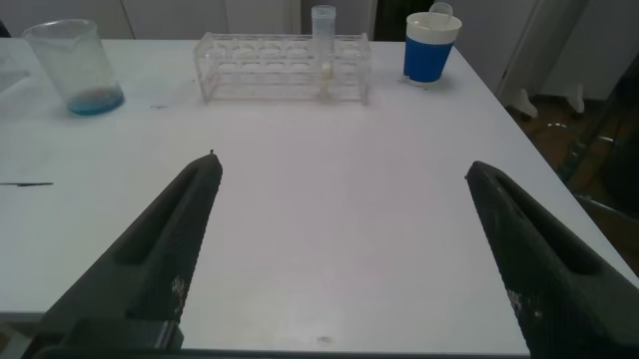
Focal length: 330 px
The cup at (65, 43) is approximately 72 millimetres in width.
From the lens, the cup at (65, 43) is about 379 millimetres away.
